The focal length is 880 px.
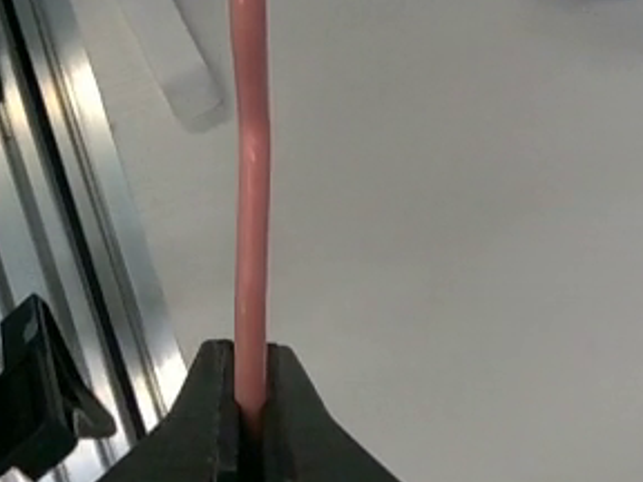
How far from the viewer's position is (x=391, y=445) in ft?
1.706

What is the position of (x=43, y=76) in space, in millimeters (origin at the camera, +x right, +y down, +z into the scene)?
(-165, -97, 508)

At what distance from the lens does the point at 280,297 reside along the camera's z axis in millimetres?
516

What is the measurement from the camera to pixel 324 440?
97 mm

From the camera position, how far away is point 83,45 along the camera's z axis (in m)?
0.508

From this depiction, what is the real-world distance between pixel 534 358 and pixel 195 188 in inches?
8.82

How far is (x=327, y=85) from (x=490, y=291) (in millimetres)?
155

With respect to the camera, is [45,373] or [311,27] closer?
[45,373]

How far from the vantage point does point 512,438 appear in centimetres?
52.6

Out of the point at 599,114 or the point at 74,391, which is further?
the point at 599,114

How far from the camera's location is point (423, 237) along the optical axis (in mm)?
522

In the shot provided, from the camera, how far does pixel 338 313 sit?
0.518 meters

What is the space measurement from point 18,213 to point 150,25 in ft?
0.438

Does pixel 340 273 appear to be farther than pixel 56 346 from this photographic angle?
Yes

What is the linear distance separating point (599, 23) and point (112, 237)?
0.316 metres

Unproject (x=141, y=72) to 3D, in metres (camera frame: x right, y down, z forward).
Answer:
(-0.106, -0.099, 0.509)

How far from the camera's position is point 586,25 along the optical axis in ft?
1.742

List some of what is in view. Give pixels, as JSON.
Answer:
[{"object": "pink wire", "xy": [251, 92]}]
